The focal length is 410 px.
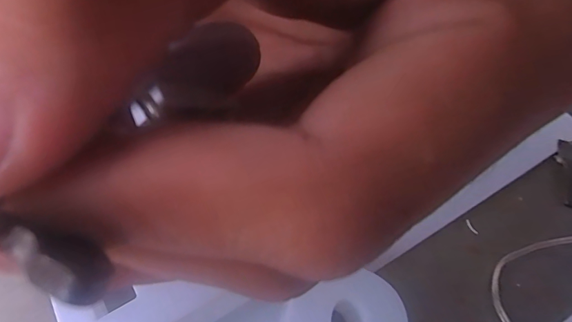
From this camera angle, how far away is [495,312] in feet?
0.925

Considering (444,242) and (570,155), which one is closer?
(444,242)

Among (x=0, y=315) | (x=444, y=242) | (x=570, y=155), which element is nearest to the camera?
(x=0, y=315)

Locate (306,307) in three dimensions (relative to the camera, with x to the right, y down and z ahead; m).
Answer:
(0.009, 0.080, 0.230)

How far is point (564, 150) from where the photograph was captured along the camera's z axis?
351 millimetres

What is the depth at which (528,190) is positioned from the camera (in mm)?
334

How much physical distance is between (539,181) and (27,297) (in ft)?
1.218

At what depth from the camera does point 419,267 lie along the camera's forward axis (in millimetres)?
305

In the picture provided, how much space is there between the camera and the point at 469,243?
1.009 feet

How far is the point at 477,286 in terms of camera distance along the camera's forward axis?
0.291 meters

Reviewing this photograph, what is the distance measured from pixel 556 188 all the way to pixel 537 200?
0.061 feet

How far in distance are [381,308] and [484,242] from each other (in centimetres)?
11.7

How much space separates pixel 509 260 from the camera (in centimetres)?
30.0

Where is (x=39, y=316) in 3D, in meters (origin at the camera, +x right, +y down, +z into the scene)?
(-0.157, 0.098, 0.242)

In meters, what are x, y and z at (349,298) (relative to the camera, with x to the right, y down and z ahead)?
(0.033, 0.075, 0.233)

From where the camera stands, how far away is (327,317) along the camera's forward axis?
0.744ft

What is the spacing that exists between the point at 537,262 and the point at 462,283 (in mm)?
55

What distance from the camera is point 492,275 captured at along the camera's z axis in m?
0.293

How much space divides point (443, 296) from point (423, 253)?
29mm

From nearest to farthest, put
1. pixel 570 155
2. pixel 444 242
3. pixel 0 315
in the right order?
pixel 0 315
pixel 444 242
pixel 570 155
